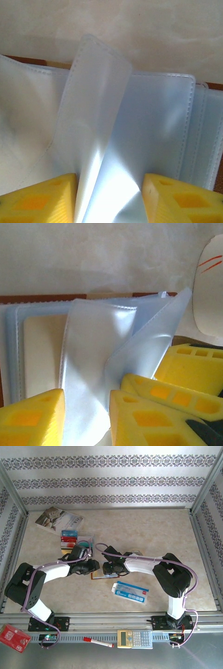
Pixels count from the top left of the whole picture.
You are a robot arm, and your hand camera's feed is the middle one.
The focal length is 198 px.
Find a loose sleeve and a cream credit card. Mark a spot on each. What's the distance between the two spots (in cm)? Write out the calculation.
Loose sleeve: pixel (88, 355), depth ≈ 11.7 cm
Cream credit card: pixel (41, 350), depth ≈ 10.2 cm
Gap across the image ≈ 2.5 cm
Depth gap = 11.7 - 10.2 = 1.5 cm
Straight-line distance = sqrt(gap across the image^2 + depth gap^2) = sqrt(2.5^2 + 1.5^2) = 2.9 cm
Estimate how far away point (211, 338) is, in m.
0.262
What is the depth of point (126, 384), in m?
0.123
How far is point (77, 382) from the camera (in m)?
0.117
